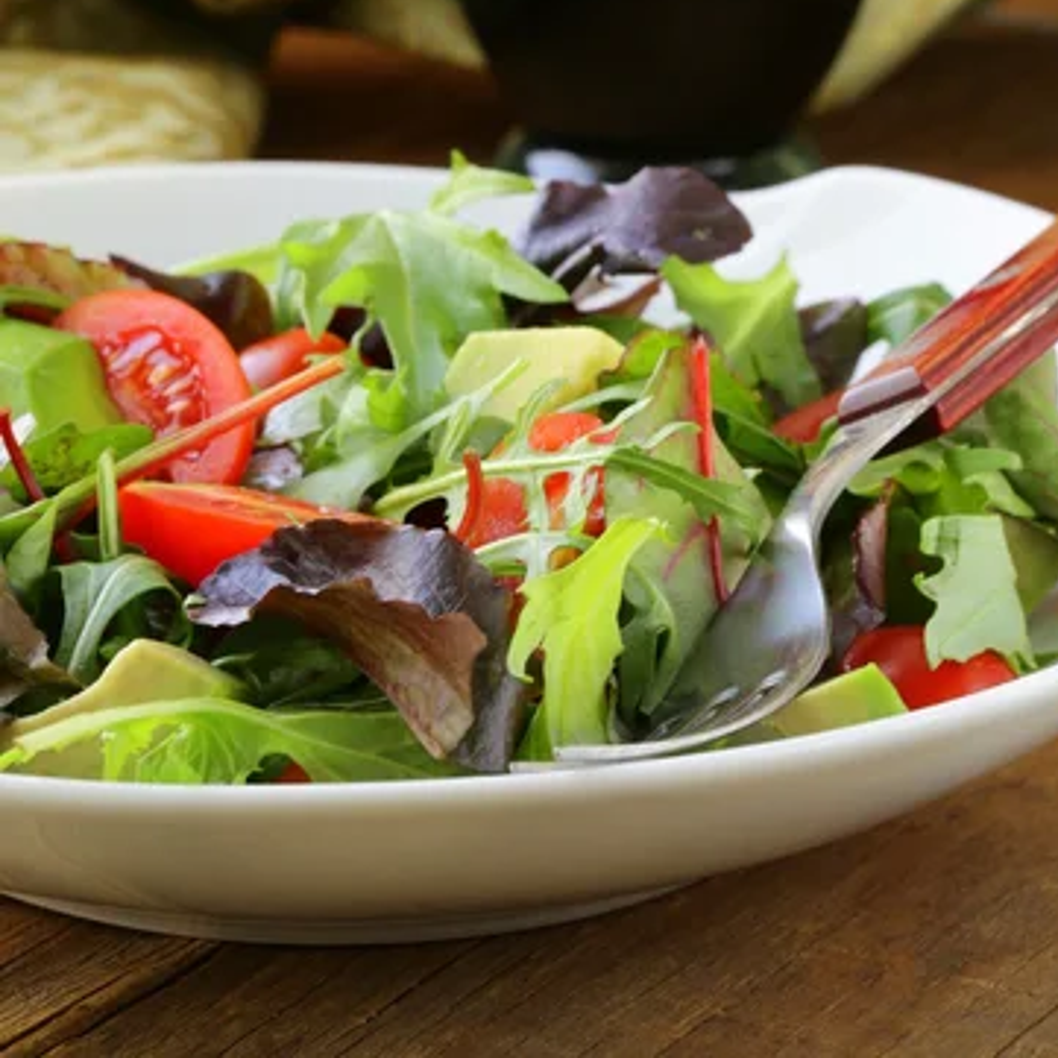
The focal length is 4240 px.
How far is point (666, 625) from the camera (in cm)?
59.9
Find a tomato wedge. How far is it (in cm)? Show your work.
Pixel: (206, 523)
Edge pixels: (124, 526), (359, 517)
Span in pixels = √((359 − 124)² + (526 − 517)²) = 235 px
Actual span ≈ 3.5 cm
Distance = focal length × actual span ÷ span in pixels = 4240 × 3.5 ÷ 235 = 63.1 cm
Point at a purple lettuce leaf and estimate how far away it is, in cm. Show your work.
Pixel: (391, 622)
Edge pixels: (262, 546), (523, 701)
Span in pixels = √((523 − 262)² + (701 − 546)²) = 304 px
Actual span ≈ 4.2 cm
Distance = focal length × actual span ÷ span in pixels = 4240 × 4.2 ÷ 304 = 58.6 cm
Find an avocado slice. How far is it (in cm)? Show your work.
Pixel: (537, 370)
Edge pixels: (446, 376), (622, 353)
Span in pixels = √((622 − 446)² + (376 − 353)²) = 177 px
Actual span ≈ 2.8 cm
Distance = focal length × actual span ÷ span in pixels = 4240 × 2.8 ÷ 177 = 67.1 cm
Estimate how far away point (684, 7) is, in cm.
92.9
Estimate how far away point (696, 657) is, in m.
0.607
